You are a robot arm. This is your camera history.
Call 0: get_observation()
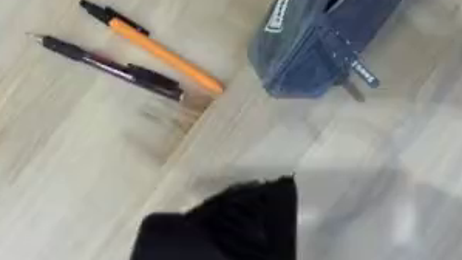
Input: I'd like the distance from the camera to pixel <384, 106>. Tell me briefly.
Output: Somewhere near 47.8 cm.
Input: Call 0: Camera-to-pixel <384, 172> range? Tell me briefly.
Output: Roughly 46.9 cm.
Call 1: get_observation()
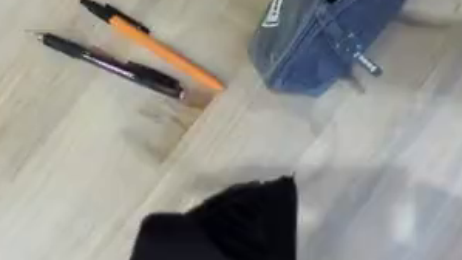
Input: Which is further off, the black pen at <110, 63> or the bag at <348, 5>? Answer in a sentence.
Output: That would be the black pen.
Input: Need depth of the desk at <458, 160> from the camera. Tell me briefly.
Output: Around 46.4 cm.
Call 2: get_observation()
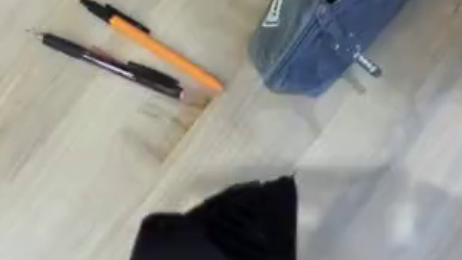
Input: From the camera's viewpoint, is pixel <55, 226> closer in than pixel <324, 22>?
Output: no
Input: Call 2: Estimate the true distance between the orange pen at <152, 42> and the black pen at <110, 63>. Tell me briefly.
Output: About 4.0 cm, straight-line.
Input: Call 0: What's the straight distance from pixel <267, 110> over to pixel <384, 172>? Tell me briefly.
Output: Just about 11.3 cm.
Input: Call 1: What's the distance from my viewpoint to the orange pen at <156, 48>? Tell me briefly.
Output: 49.6 cm.
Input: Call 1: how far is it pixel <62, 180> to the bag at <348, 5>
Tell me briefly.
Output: About 27.8 cm apart.
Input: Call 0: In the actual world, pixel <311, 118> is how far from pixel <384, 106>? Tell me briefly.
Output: About 6.4 cm.
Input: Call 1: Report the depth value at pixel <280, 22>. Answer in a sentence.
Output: I'd say 43.4 cm.
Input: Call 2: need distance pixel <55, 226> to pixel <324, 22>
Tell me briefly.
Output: Roughly 27.9 cm in a straight line.
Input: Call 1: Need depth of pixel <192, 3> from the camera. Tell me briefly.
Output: Approximately 50.6 cm.
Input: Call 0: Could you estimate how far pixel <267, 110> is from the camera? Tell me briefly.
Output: 48.7 cm, roughly.
